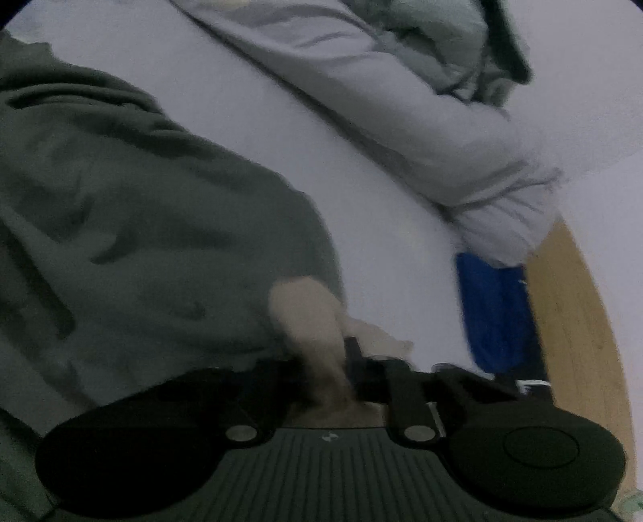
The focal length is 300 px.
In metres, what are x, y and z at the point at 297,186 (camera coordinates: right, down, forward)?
(-0.036, -0.086, 0.292)

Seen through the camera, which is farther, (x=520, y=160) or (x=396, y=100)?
(x=520, y=160)

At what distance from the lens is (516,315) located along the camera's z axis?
74.5 cm

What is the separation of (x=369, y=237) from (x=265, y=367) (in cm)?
30.0

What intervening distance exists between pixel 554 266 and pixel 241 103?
116.6cm

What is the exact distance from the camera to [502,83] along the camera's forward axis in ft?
1.352

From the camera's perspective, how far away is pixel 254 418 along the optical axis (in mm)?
66

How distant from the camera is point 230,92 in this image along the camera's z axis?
261 millimetres

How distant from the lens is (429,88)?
0.403m

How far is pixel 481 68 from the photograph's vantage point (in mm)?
399

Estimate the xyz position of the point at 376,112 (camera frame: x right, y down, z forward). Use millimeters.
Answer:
(64, -232, 389)

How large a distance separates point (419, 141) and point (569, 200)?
1077mm

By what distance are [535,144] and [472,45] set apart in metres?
0.361

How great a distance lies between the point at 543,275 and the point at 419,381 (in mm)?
1162

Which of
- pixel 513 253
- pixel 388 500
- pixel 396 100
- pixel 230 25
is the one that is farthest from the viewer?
pixel 513 253

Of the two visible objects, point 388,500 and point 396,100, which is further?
point 396,100

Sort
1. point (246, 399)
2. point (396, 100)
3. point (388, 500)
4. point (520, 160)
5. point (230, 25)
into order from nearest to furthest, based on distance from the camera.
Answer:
point (388, 500), point (246, 399), point (230, 25), point (396, 100), point (520, 160)

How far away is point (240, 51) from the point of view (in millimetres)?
305

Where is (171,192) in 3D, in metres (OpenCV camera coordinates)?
(-0.082, -0.039, 0.130)

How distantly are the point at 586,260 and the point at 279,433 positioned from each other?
1.290 m

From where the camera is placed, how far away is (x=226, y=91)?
0.257 metres

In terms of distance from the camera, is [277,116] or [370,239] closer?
[277,116]

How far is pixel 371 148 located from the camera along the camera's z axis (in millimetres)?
486
